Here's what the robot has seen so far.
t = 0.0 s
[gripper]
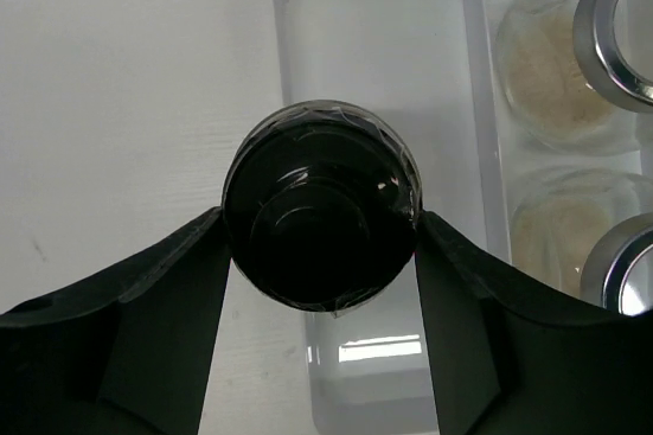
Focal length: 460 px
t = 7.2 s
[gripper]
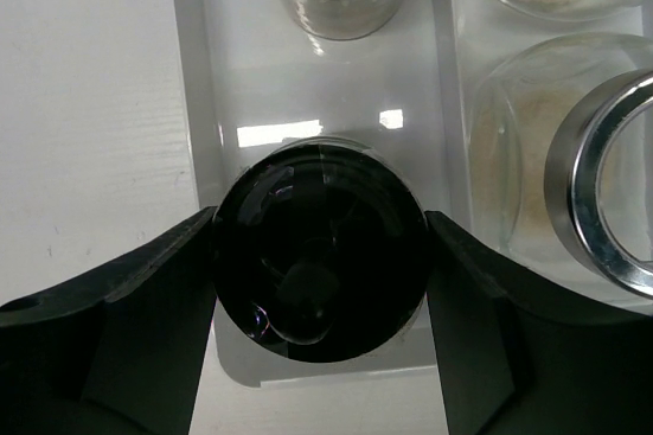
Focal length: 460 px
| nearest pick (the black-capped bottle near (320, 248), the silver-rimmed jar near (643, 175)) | the black-capped bottle |
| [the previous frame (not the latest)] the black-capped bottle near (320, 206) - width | 56 mm |
